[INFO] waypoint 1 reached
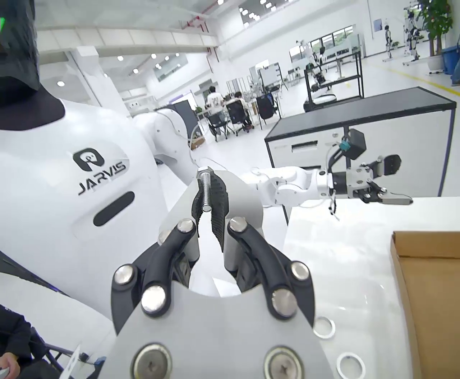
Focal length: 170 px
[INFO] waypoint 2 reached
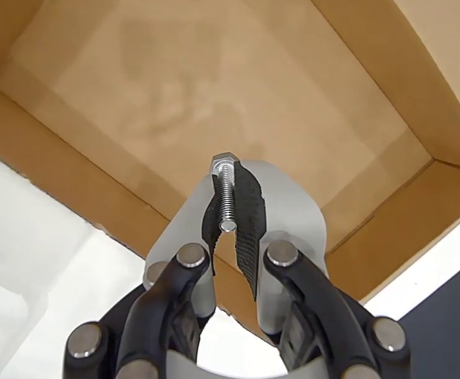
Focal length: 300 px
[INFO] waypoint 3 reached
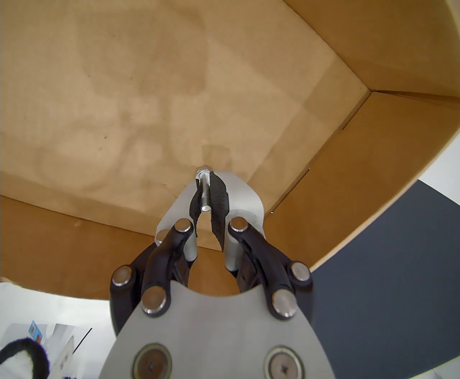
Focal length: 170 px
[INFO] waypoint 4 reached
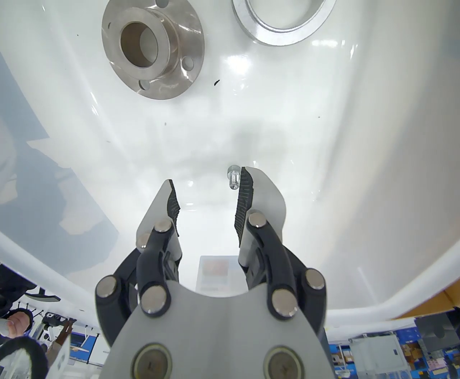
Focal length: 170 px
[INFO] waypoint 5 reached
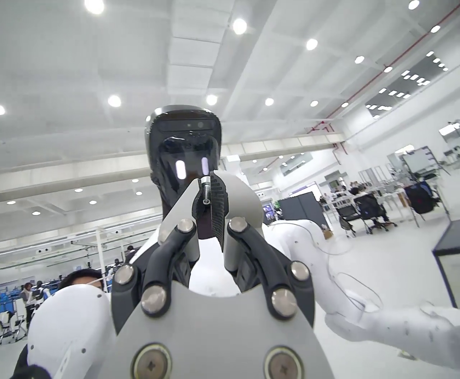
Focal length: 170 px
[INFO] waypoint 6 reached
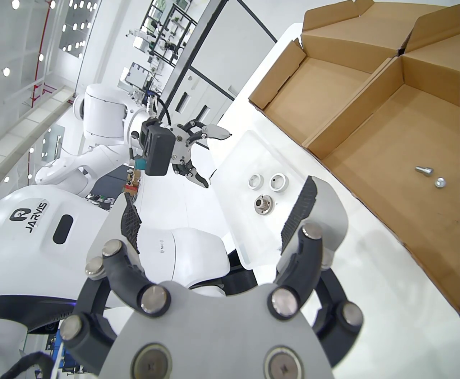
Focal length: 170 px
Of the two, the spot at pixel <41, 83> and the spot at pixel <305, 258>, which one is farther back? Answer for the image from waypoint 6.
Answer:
The spot at pixel <41, 83>
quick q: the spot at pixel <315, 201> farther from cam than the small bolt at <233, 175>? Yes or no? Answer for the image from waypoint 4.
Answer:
Yes
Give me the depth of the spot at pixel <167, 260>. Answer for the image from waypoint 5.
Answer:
0.07 m
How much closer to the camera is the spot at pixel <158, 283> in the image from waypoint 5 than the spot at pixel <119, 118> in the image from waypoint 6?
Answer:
0.26 m
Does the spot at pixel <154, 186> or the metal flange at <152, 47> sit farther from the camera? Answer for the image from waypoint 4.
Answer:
The spot at pixel <154, 186>
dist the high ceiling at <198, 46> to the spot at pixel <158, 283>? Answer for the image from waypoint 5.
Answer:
3.91 m
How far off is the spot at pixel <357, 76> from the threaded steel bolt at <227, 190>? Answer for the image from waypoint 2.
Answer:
0.17 m
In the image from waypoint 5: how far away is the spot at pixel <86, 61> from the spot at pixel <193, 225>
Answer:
4.00 m
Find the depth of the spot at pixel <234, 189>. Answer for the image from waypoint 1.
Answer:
0.11 m
